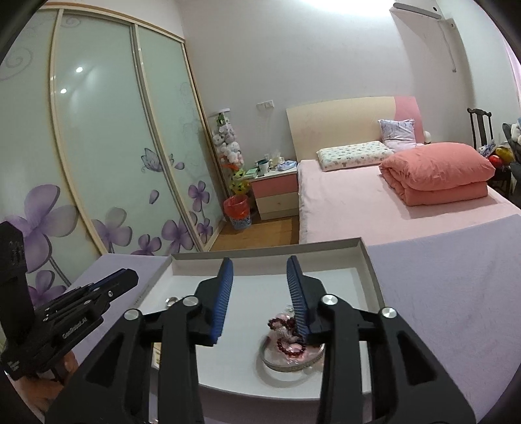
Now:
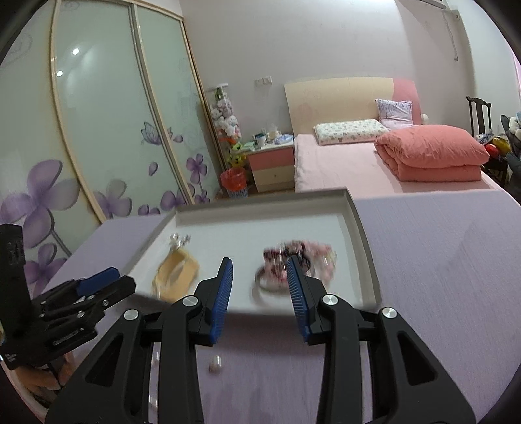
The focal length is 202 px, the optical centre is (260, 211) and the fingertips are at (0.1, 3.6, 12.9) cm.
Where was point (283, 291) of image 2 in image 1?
[290, 369]
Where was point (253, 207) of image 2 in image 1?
[258, 259]
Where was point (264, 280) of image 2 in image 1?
[270, 352]
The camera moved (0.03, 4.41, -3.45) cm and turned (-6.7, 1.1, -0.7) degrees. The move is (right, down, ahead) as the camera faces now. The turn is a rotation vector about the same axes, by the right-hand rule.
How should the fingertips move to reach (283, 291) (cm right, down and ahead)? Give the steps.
Same point in image 1: (290, 369)
Lens distortion: too large to triangulate
Estimated depth ≈ 19.8 cm
Right of the camera ≈ 2.4 cm
Down from the camera ≈ 8.3 cm
From the fingertips = (right, down, depth) - fingertips = (2.4, 8.3, 19.8) - (0.1, 3.6, 12.9) = (2.3, 4.7, 6.9) cm
Between the fingers? no
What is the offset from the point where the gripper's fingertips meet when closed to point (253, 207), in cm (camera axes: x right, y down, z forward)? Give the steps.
Same point in image 1: (258, 259)
Lens distortion: small
With the camera's turn undone = (258, 259) rotated by (6.7, -1.1, 0.7) degrees = (254, 235)
Shift in y = 235 - 207 = 28 px
Pixels from centre = 235 - 211 = 24 px
Depth = (focal length * move down - pixels from centre * move ahead) / shift = (202 * 4.41 - 24 * (-3.45)) / 28 = (890.82 - (-82.8)) / 28 = 973.62 / 28 = 34.8 cm
Right of the camera = (x - centre x) * depth / focal length = (253 - 260) * 34.8 / 202 = -1.2 cm
Down from the camera = (y - centre y) * depth / focal length = (207 - 211) * 34.8 / 202 = -0.7 cm
From the fingertips = (right, down, depth) - fingertips = (-1.2, -0.7, 34.8) - (0.1, 3.6, 12.9) = (-1.3, -4.3, 21.9) cm
Between the fingers? no
